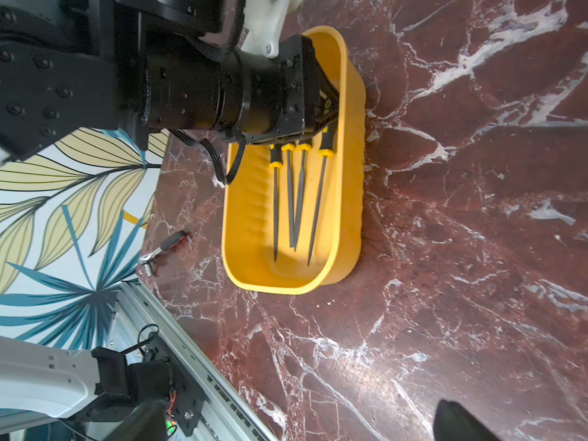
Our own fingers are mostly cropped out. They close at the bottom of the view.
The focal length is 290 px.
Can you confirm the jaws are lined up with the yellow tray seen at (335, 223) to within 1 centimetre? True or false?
false

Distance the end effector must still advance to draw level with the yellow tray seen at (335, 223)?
16.9 centimetres

